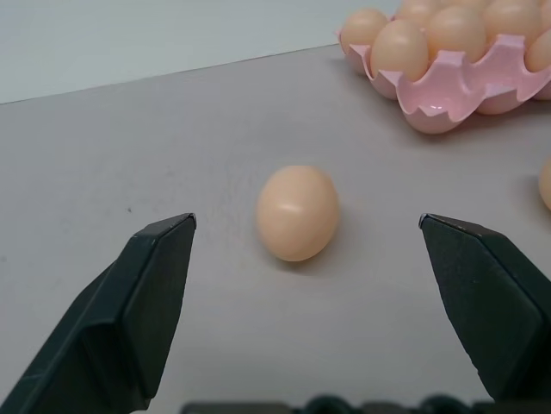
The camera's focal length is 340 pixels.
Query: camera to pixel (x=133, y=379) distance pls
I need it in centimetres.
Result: 6.6 centimetres
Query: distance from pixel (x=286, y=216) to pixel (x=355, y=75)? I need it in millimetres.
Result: 192 millimetres
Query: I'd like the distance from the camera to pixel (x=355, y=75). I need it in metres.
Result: 0.285 metres
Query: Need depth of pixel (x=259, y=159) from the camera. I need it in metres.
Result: 0.215 metres
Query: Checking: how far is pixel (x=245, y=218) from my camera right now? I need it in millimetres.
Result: 182 millimetres
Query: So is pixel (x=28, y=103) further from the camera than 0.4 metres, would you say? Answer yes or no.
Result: no
